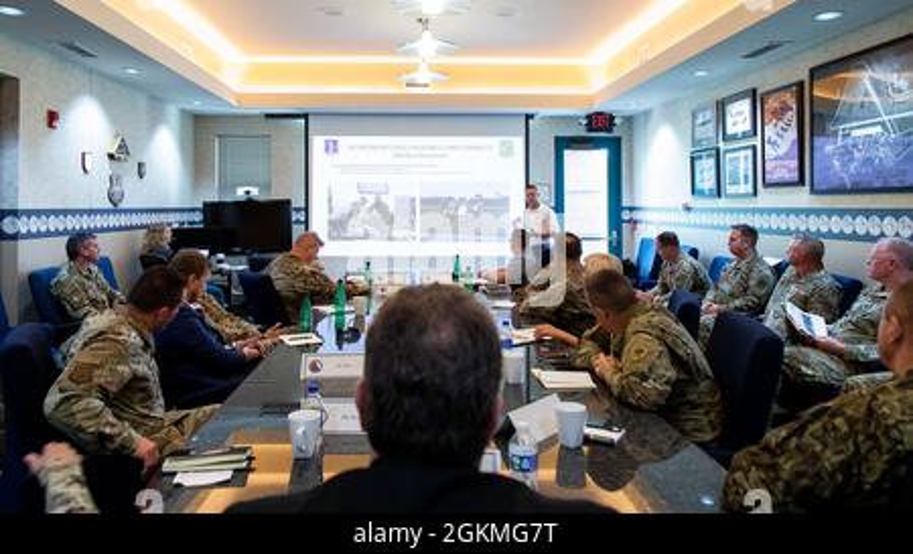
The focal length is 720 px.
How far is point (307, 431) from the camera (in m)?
1.646
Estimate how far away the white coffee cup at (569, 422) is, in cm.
172.6
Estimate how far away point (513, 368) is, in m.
2.389
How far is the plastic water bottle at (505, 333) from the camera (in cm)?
322.9
